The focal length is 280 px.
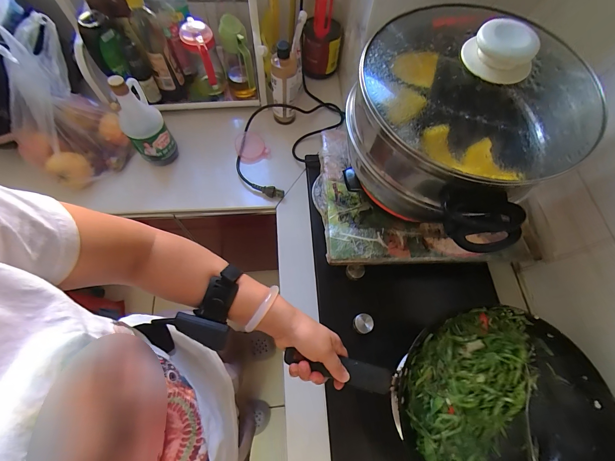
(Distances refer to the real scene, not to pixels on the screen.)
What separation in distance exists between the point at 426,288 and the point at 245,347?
0.824 m

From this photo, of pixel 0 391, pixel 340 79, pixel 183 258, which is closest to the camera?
pixel 0 391

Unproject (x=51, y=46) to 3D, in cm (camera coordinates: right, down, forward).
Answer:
(-50.8, -36.5, 55.7)

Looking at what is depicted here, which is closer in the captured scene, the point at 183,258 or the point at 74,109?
the point at 183,258

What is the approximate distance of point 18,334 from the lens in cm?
17.4

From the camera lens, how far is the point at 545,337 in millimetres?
473

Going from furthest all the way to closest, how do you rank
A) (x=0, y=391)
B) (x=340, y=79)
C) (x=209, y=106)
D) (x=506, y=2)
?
(x=340, y=79), (x=209, y=106), (x=506, y=2), (x=0, y=391)

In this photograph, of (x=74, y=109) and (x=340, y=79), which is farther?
(x=340, y=79)

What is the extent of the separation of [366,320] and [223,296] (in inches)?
12.21

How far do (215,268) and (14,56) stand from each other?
23.48 inches

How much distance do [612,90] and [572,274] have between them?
13.37 inches

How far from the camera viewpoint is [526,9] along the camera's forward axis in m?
0.624

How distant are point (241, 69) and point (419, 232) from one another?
2.074 feet

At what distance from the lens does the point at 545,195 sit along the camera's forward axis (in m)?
0.600

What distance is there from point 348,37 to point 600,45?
1.990ft

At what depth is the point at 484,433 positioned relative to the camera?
17.98 inches

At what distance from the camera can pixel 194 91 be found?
2.612ft

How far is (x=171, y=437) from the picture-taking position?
0.272 m

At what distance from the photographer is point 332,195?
59.1 cm

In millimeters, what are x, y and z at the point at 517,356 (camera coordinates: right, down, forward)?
(304, 182, 407)

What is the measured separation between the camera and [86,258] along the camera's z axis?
0.888 ft

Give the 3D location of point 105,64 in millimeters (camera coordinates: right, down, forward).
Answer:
(-469, -387, 653)

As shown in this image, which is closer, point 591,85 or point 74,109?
point 591,85
